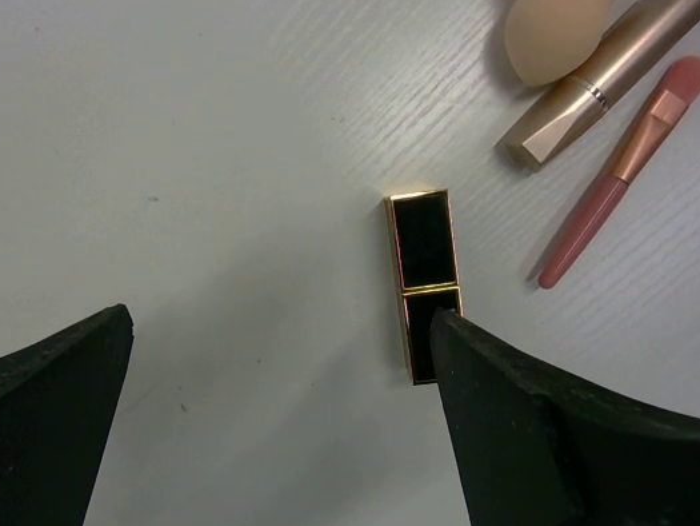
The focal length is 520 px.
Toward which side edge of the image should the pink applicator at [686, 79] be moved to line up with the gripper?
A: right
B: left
B
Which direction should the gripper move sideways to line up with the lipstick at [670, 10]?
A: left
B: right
B
